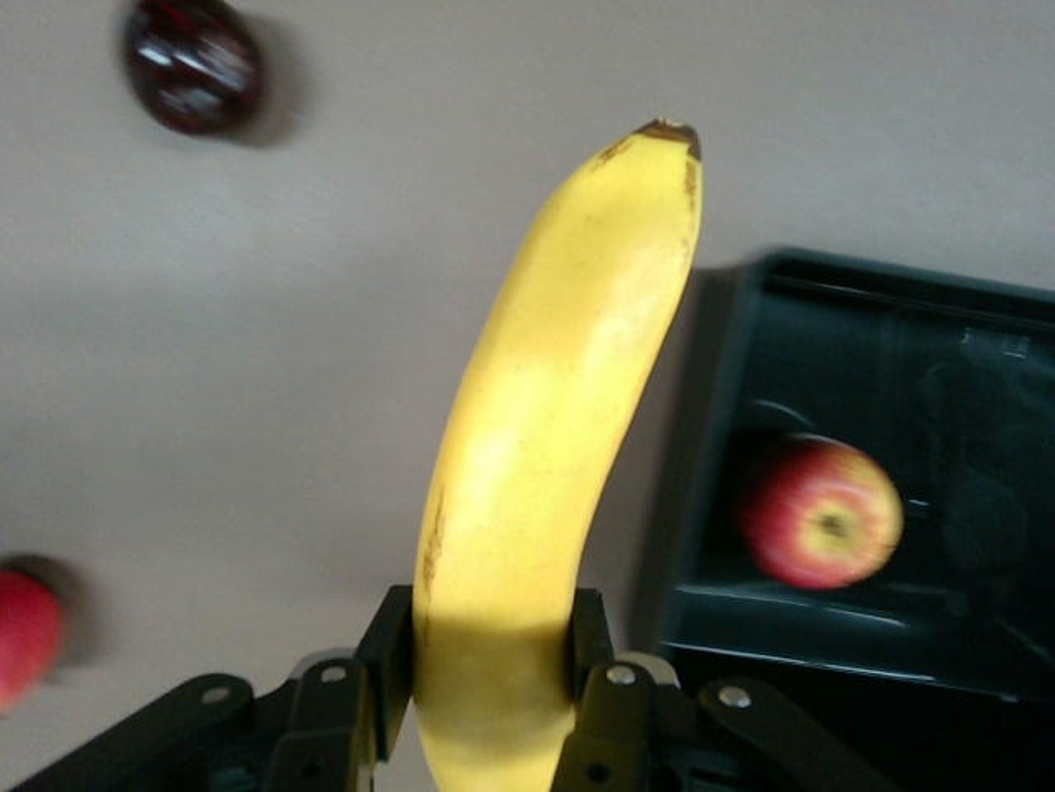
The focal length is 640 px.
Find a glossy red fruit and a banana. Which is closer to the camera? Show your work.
Glossy red fruit: at (192, 53), depth ≈ 26.7 cm
Banana: at (587, 301), depth ≈ 12.5 cm
Comparison: 12.5 < 26.7
Answer: banana
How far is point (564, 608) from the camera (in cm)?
13.9
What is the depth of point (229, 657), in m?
0.391
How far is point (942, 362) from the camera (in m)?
0.344
